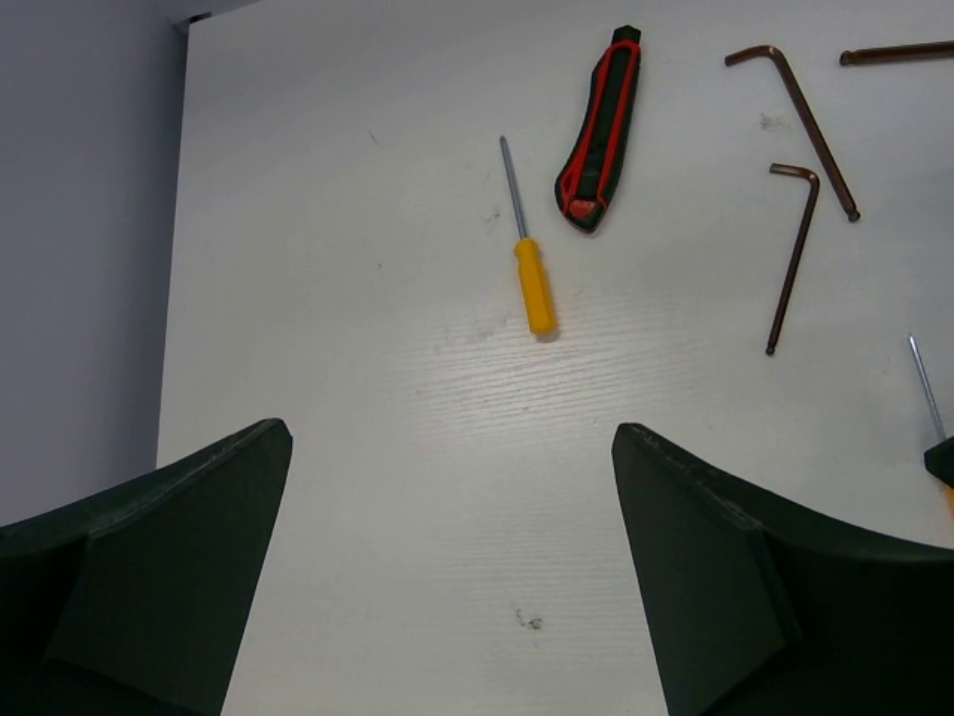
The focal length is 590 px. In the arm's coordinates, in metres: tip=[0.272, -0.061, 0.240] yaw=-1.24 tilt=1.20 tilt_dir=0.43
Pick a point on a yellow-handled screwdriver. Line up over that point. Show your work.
Yellow-handled screwdriver: pixel (534, 284)
Going straight down, the gripper lands at: (556, 504)
Error right in the image ≈ -0.007 m
Error up in the image ≈ 0.140 m
Image right, in the arm's axes = (cos(yaw), sin(yaw)) = (cos(-1.24), sin(-1.24)) = (0.325, -0.946)
Image up, in the arm's axes = (-sin(yaw), cos(yaw)) = (0.946, 0.325)
Move = error right * image right + error up * image up = -0.007 * (0.325, -0.946) + 0.140 * (0.946, 0.325) = (0.130, 0.052) m
New position = tip + move = (0.272, -0.061) + (0.130, 0.052) = (0.402, -0.009) m
Distance to move = sqrt(0.130^2 + 0.052^2) = 0.140 m
Already lined up (within 0.02 m)? 0.140 >= 0.02, so no
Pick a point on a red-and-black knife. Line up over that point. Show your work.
Red-and-black knife: pixel (588, 179)
Going straight down, the gripper lands at: (556, 504)
Error right in the image ≈ 0.033 m
Error up in the image ≈ 0.210 m
Image right, in the arm's axes = (cos(yaw), sin(yaw)) = (cos(-1.24), sin(-1.24)) = (0.325, -0.946)
Image up, in the arm's axes = (-sin(yaw), cos(yaw)) = (0.946, 0.325)
Move = error right * image right + error up * image up = 0.033 * (0.325, -0.946) + 0.210 * (0.946, 0.325) = (0.209, 0.037) m
New position = tip + move = (0.272, -0.061) + (0.209, 0.037) = (0.481, -0.024) m
Distance to move = sqrt(0.209^2 + 0.037^2) = 0.212 m
Already lined up (within 0.02 m)? 0.212 >= 0.02, so no
